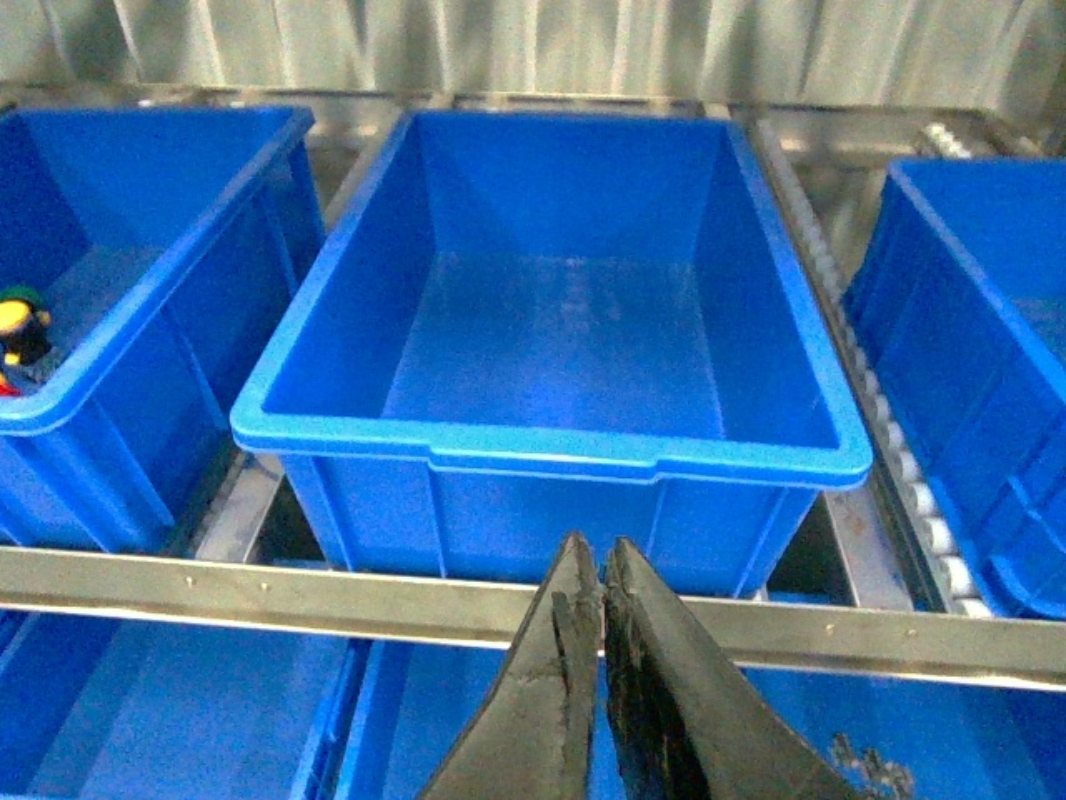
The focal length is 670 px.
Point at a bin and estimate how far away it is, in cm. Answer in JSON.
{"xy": [553, 332], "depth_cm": 70.1}
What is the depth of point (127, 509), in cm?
43.5
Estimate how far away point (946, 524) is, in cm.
49.9
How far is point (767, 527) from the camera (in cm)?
39.2
